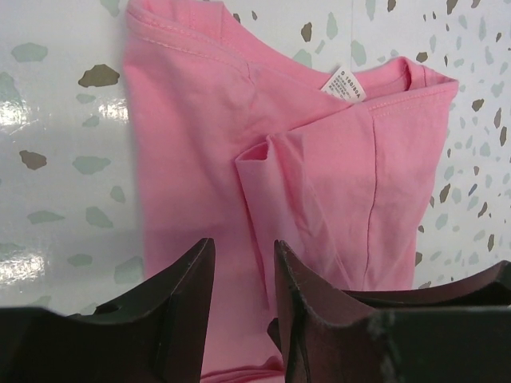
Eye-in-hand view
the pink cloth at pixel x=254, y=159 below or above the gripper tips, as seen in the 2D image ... Above.
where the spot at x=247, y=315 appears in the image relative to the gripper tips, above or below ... Below.
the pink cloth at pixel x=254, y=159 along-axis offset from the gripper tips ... 5.8 cm.
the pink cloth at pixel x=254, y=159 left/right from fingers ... Right by 0.5 cm.
